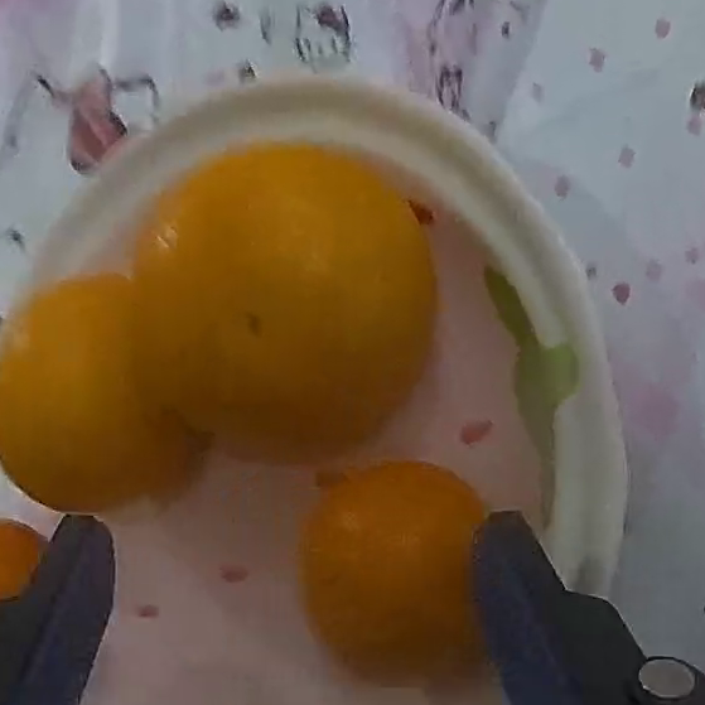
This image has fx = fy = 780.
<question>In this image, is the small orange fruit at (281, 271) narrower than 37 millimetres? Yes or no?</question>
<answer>no</answer>
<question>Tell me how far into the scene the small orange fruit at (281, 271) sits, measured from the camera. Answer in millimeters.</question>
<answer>142 millimetres</answer>
